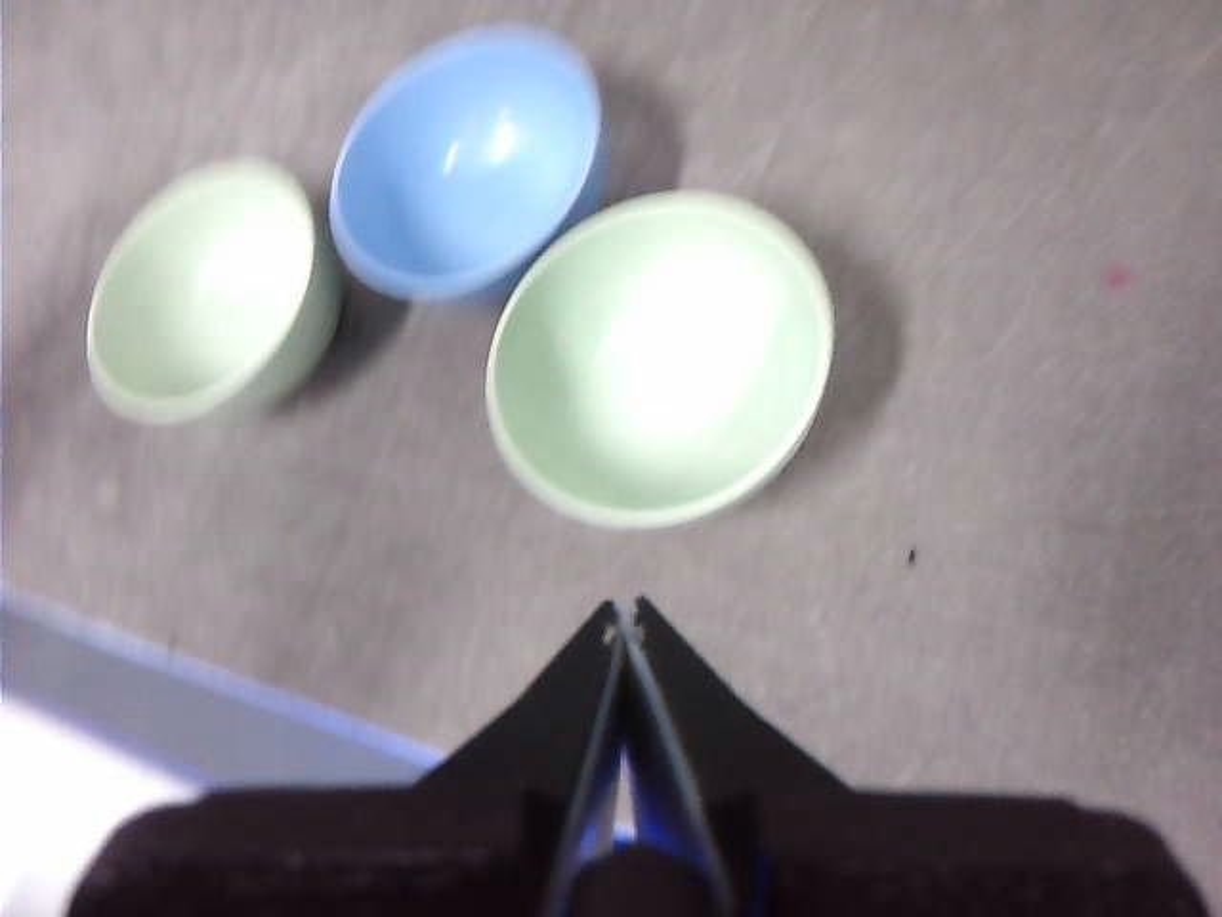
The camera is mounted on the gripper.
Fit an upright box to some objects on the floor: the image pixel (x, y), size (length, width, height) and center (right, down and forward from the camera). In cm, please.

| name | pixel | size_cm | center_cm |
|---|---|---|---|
| light green bowl | [669, 354] | [13.6, 13.4, 5.1] | [2.2, -3.5, 35.5] |
| blue bowl | [478, 151] | [13.9, 13.6, 5.2] | [-6.2, -13.0, 41.9] |

